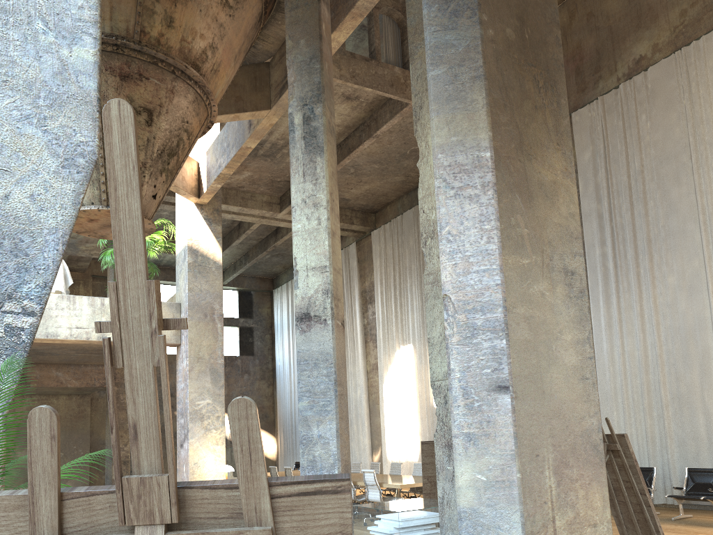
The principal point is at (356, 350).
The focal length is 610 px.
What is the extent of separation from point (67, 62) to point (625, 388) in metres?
12.0

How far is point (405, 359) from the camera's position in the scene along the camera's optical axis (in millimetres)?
19311

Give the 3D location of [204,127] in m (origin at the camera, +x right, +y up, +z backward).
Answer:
(-1.54, 2.25, -6.19)

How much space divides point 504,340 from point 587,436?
5.72ft

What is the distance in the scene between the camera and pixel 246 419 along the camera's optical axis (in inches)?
38.3

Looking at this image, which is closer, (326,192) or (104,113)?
(104,113)

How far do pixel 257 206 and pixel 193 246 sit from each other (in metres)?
9.27

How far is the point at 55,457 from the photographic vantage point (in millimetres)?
968

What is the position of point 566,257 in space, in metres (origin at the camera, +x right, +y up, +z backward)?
(1.59, 0.70, -4.63)

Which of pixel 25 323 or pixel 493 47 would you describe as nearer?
pixel 25 323

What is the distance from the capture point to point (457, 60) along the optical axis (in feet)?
11.1

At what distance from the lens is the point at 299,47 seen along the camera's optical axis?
5149 mm

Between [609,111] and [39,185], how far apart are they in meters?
13.2

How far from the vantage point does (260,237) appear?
23292 millimetres

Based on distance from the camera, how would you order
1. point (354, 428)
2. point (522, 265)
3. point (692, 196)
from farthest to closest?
point (354, 428)
point (692, 196)
point (522, 265)

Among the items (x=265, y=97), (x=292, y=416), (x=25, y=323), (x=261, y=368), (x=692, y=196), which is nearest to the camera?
(x=25, y=323)

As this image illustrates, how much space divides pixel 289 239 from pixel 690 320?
15.6 metres

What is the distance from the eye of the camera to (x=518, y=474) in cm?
304

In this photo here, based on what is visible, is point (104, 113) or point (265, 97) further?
point (265, 97)

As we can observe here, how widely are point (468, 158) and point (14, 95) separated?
7.15ft

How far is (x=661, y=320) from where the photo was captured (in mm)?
11914

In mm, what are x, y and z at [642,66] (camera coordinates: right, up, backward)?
(5890, 5844, -12609)

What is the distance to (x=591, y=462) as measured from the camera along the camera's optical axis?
4.43m
